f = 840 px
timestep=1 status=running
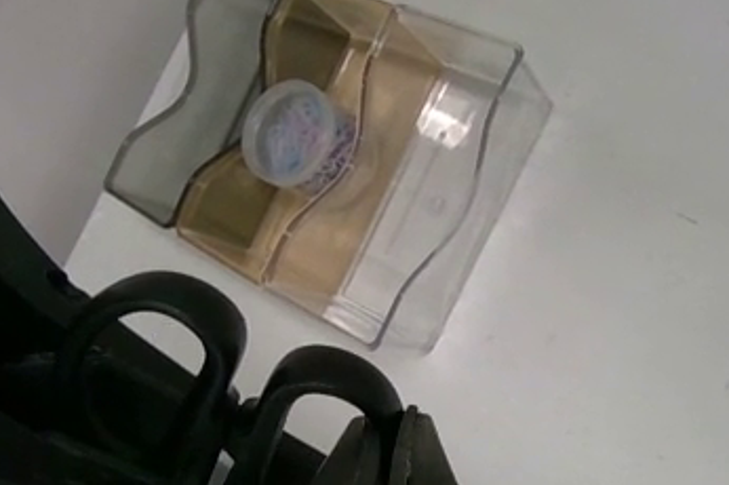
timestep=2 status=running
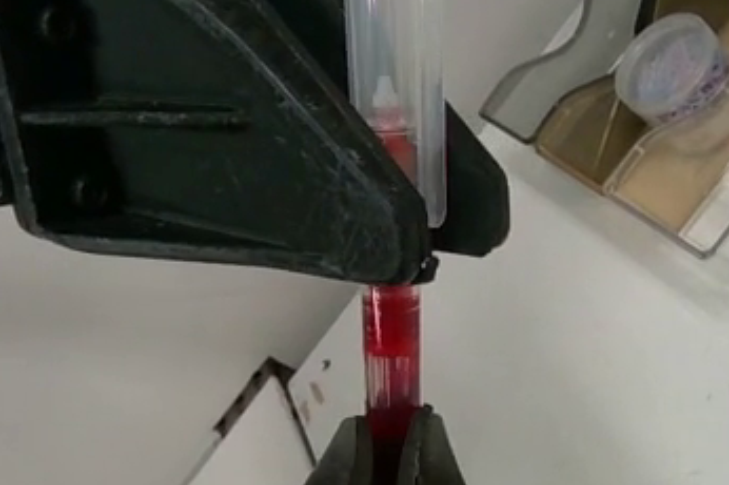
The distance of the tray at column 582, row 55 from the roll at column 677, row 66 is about ten centimetres.
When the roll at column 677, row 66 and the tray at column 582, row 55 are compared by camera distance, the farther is the tray.
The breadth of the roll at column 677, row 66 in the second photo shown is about six centimetres.
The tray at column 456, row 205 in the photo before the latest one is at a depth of forty-six centimetres.
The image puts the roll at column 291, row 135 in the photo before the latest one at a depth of forty-six centimetres.
